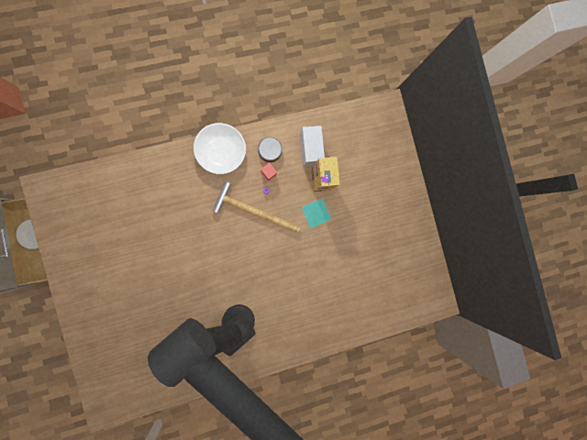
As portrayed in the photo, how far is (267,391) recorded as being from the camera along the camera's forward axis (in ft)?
6.282

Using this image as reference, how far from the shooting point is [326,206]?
1.069 m

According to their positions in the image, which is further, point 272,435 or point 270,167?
point 270,167

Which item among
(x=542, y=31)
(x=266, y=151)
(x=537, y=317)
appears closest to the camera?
(x=537, y=317)

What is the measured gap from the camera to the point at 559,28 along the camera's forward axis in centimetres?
144.2

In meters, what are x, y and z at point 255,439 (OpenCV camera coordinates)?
(-0.077, 0.443, 0.587)

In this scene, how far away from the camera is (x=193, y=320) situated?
1.972 feet

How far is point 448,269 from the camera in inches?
43.76

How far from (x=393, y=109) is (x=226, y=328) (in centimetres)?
96.0

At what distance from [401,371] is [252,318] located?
1.516 metres

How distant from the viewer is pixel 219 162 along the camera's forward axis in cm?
103.1

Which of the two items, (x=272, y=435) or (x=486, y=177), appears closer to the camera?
(x=272, y=435)

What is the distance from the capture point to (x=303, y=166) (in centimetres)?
105.4

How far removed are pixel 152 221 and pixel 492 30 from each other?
263.6cm

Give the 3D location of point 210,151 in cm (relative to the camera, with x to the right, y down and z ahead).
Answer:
(-29.4, -24.2, 102.9)

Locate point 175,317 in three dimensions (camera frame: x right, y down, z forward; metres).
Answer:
(-0.409, 0.339, 1.010)

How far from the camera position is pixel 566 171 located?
2.165 m

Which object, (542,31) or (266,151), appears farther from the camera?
(542,31)

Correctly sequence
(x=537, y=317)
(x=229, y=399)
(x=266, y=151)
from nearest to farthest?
(x=229, y=399), (x=537, y=317), (x=266, y=151)

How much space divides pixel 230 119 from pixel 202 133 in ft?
3.292

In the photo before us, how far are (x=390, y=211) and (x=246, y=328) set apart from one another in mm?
659

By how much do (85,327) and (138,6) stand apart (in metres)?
1.983

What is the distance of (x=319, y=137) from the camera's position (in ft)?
3.231
